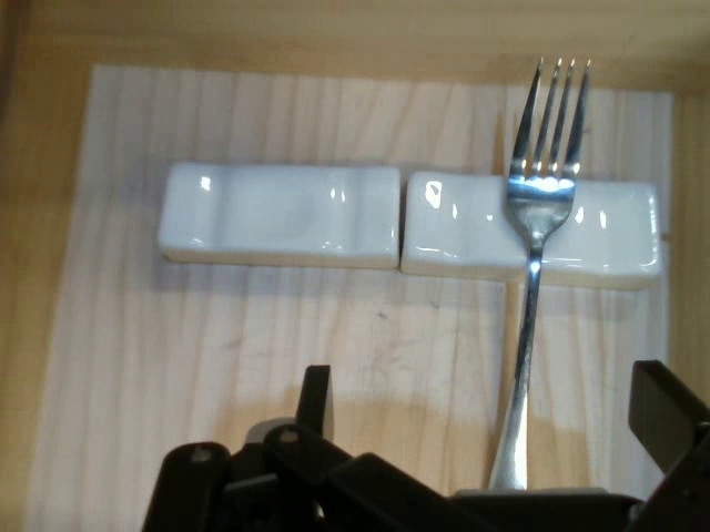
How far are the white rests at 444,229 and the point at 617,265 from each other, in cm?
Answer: 7.2 centimeters
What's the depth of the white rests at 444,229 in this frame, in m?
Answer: 0.286 meters
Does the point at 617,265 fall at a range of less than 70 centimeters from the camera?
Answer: yes
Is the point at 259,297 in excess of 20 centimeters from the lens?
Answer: yes
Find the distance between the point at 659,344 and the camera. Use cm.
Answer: 28.9 centimeters
